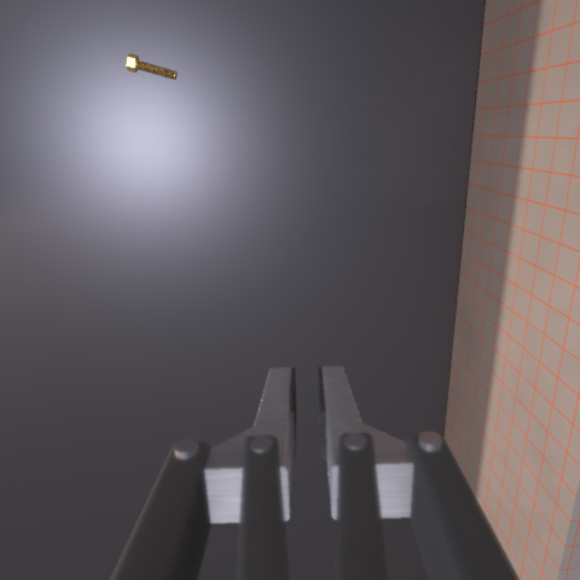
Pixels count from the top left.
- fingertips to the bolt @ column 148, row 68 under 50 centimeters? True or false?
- true
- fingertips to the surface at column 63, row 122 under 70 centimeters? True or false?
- true
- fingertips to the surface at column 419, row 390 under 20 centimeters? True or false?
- false
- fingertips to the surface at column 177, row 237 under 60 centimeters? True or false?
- true
